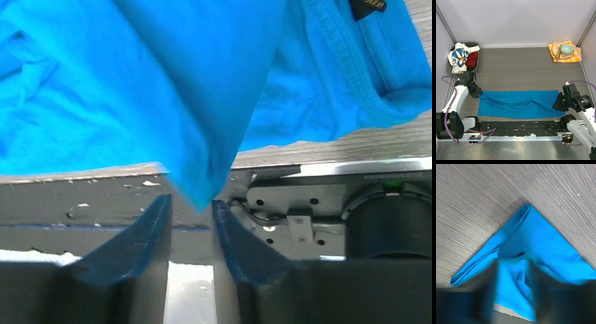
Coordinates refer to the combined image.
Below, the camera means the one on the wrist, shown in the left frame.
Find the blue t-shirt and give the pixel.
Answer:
[133,55]

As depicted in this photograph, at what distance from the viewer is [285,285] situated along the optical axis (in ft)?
0.14

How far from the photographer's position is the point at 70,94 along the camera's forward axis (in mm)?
272

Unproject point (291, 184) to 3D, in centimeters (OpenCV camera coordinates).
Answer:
(5.6, 1.6, 26.0)

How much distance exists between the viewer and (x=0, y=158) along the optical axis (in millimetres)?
326

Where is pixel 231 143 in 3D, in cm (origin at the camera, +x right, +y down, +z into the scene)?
(0.7, -1.0, 18.2)

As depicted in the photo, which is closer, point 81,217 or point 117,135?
point 117,135

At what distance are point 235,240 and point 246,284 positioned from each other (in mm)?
30

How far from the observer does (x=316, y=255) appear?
0.29 metres

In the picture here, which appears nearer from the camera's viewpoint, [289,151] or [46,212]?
[289,151]

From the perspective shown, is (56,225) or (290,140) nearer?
(290,140)

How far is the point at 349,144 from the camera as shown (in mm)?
233

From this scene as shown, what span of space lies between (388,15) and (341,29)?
31mm

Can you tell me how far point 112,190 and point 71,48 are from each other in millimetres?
154

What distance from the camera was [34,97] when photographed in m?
0.28

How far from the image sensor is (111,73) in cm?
19.9

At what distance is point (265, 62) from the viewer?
0.580 feet

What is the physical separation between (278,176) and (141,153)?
0.366 ft
